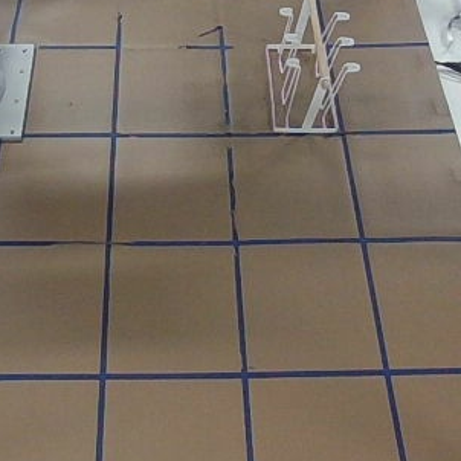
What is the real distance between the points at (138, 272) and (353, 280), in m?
0.392
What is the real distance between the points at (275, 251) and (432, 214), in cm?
31.7
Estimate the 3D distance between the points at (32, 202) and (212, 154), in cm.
37.3
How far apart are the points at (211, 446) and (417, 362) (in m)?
0.375
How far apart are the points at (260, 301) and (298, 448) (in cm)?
23.7
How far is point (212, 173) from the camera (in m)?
1.133
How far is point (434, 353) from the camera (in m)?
0.955
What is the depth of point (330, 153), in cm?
115.4
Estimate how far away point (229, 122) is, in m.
1.189
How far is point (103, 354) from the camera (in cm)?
96.1
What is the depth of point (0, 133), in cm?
117.7
